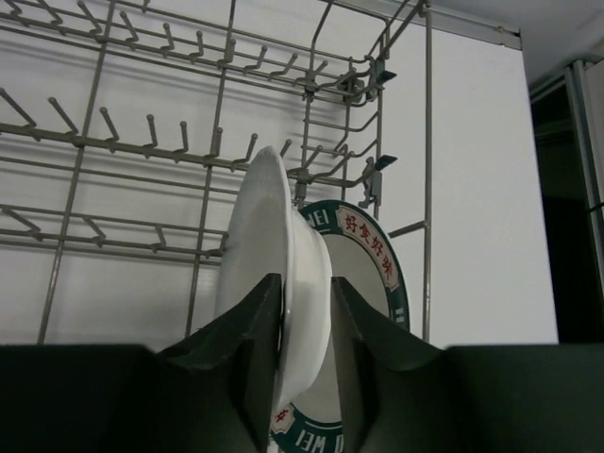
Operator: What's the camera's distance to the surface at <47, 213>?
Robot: 32.3 cm.
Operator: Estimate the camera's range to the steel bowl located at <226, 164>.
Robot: Steel bowl not found.
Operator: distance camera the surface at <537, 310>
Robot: 45.4 cm.
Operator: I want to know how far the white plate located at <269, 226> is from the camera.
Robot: 21.7 cm.
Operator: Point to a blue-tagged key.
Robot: No blue-tagged key visible.
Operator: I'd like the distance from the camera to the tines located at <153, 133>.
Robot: 33.0 cm.
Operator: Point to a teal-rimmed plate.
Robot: <368, 250>
